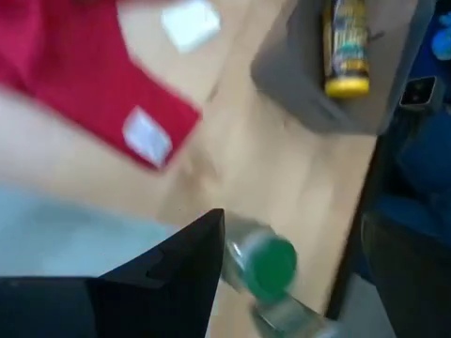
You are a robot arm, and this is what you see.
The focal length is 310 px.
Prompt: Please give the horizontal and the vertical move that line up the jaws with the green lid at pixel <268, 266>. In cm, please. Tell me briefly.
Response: Slide 0.3 centimetres to the left and 7.9 centimetres down.

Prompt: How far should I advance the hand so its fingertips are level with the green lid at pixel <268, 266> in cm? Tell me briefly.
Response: About 8.1 centimetres along the axis.

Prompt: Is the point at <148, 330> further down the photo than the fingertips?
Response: Yes.

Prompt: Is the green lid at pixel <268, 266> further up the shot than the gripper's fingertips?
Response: No.

